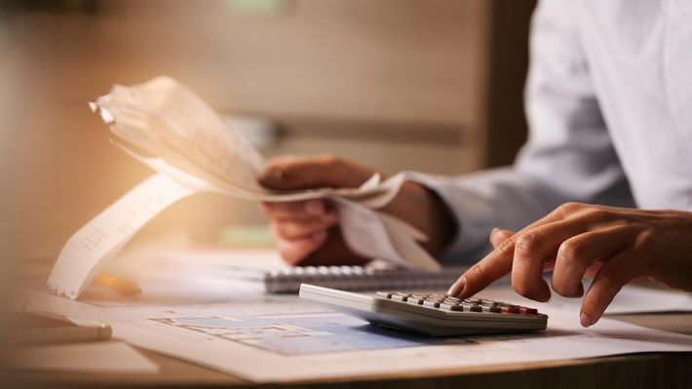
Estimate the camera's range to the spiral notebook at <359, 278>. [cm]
108.8 centimeters

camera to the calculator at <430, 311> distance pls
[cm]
81.4 centimeters

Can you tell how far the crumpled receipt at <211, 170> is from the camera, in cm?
105.8 centimeters

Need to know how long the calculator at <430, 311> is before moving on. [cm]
14.7 centimeters

